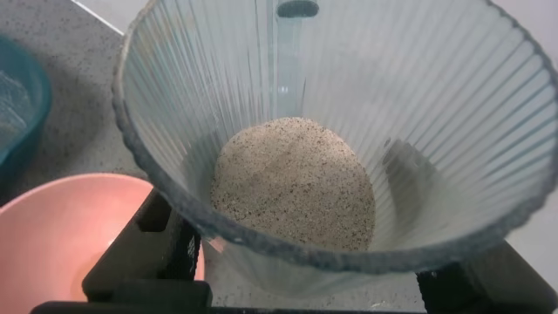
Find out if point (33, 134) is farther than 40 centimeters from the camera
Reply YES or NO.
NO
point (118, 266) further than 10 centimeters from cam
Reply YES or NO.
NO
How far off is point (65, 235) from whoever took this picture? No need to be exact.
Approx. 23 centimeters
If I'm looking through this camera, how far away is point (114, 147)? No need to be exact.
Approx. 30 centimeters
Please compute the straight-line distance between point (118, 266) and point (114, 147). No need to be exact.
Approx. 27 centimeters
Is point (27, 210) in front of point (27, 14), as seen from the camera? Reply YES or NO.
YES
